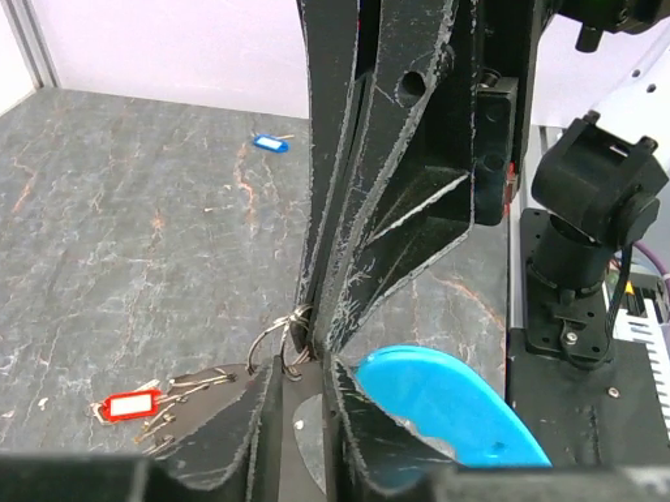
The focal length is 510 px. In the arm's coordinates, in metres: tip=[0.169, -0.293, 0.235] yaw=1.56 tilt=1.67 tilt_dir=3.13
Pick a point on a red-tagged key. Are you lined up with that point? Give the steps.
Red-tagged key: pixel (123, 406)
Where the gripper would land if it went straight down: (303, 375)
Offset right in the image ~ -0.146 m
Offset up in the image ~ 0.129 m, after correcting for the viewing angle (in raw pixels, the point is below the landing spot)
Image right, in the arm's axes = (cos(yaw), sin(yaw)) = (cos(1.56), sin(1.56)) = (0.011, 1.000)
Image up, in the arm's axes = (-sin(yaw), cos(yaw)) = (-1.000, 0.011)
Move = offset right * image right + offset up * image up = -0.146 * (0.011, 1.000) + 0.129 * (-1.000, 0.011) = (-0.131, -0.145) m
New position = tip + move = (0.169, -0.293) + (-0.131, -0.145) = (0.038, -0.438) m
Length of the move = sqrt((-0.131)**2 + (-0.145)**2) = 0.195 m
Lined up (within 0.02 m)? 0.195 >= 0.02, so no
